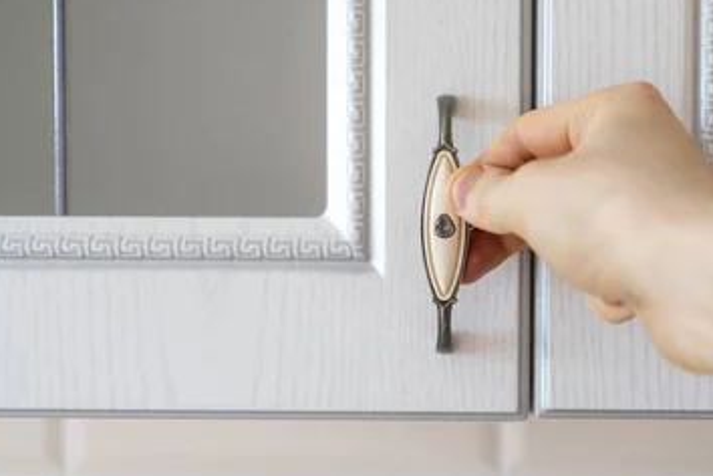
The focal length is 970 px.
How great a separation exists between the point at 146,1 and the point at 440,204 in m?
0.18

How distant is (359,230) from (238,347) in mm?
78

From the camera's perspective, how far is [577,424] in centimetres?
75

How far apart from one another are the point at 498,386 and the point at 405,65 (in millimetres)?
156

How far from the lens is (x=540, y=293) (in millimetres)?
456

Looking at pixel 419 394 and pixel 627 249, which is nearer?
pixel 627 249

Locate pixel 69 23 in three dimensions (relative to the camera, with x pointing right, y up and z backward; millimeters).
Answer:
(-144, 108, -487)

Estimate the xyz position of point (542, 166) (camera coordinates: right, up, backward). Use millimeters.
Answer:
(82, 31, -421)

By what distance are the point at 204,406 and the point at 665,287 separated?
0.22 meters

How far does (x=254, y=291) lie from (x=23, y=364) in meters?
0.11

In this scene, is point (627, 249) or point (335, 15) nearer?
point (627, 249)

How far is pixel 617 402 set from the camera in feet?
1.51

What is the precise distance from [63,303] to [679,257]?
0.28 m

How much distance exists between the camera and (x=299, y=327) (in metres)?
0.46

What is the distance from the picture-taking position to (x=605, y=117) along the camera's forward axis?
1.36ft

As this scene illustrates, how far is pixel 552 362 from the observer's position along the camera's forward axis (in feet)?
1.50

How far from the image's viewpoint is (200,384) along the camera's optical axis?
1.50 feet

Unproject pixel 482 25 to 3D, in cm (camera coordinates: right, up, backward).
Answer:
(6, 10, -44)

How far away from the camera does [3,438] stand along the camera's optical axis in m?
0.77

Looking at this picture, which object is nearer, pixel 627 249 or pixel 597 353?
pixel 627 249

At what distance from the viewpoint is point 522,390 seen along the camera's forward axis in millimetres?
462
